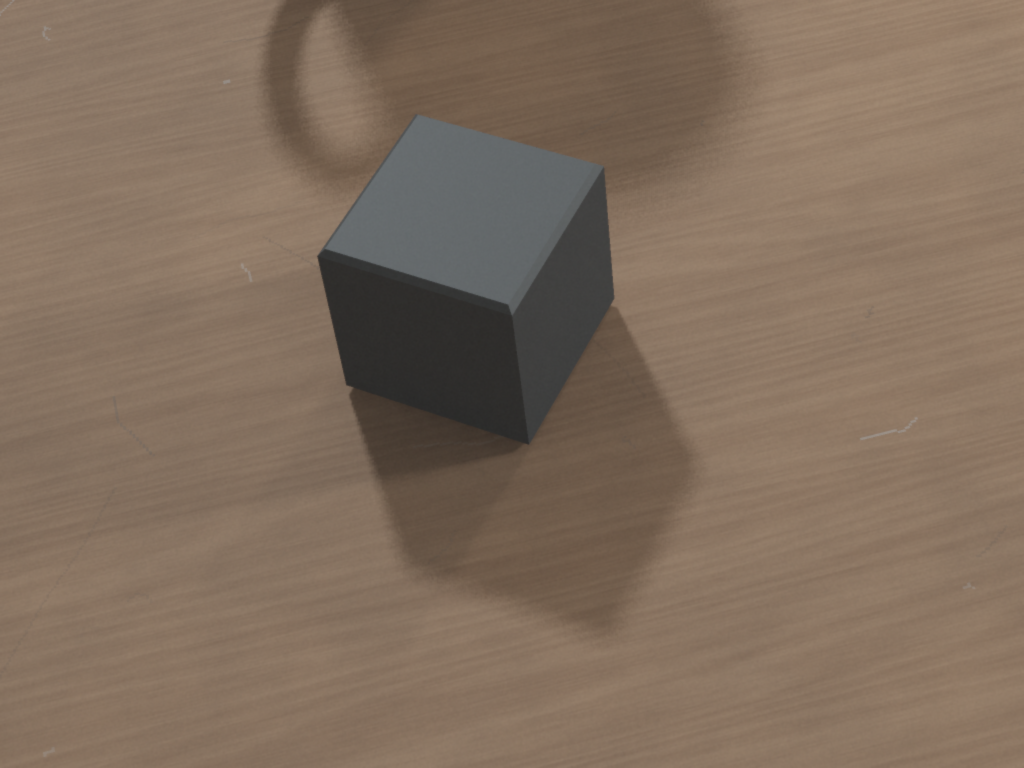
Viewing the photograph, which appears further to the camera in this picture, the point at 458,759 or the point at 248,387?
the point at 248,387

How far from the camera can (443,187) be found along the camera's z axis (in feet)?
1.669

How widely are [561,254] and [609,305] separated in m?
0.044

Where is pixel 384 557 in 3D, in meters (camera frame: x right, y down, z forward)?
(-0.028, 0.039, 0.504)

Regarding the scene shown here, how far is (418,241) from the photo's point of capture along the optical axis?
49.9cm

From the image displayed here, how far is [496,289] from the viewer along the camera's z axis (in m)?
0.488

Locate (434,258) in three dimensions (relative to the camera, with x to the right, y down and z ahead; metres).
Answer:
(-0.017, -0.027, 0.495)

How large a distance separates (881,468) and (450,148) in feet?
0.397

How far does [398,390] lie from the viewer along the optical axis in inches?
20.73

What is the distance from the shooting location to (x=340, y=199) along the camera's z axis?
57.6 cm

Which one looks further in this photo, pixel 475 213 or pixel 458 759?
pixel 475 213

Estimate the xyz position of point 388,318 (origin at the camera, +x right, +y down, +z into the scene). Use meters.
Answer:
(-0.028, -0.015, 0.506)

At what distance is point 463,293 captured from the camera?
48.8 centimetres

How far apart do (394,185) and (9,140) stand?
0.464ft

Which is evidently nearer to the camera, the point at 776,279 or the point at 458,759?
the point at 458,759

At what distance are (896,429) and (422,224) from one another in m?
0.117

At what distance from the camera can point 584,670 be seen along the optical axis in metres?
0.481

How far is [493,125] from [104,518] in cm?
14.9

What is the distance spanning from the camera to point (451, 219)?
1.647 ft

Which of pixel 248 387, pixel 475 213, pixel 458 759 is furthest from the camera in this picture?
pixel 248 387

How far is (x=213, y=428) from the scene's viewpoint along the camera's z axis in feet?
1.746

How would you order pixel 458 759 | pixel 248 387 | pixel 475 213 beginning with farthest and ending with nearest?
pixel 248 387, pixel 475 213, pixel 458 759

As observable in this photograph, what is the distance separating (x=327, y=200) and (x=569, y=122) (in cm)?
6.6
